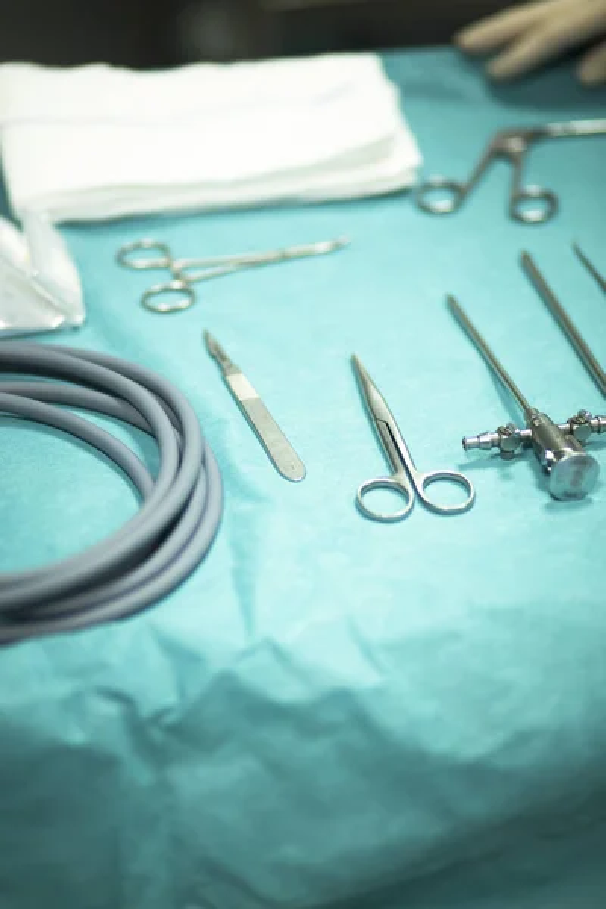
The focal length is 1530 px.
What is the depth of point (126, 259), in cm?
106.9
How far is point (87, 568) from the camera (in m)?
0.805
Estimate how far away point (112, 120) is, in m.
1.137
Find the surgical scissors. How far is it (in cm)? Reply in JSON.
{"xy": [205, 267], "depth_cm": 106.3}
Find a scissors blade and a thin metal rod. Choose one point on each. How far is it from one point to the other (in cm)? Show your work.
Scissors blade: pixel (384, 421), depth ≈ 91.7 cm
Thin metal rod: pixel (490, 356), depth ≈ 97.8 cm
Difference across the image ≈ 8.3 cm
Depth difference = 97.8 − 91.7 = 6.1 cm
Straight-line distance = √(difference across the image² + depth difference²) = √(8.3² + 6.1²) = 10.3 cm
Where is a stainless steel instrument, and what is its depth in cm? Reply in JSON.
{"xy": [402, 464], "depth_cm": 89.2}
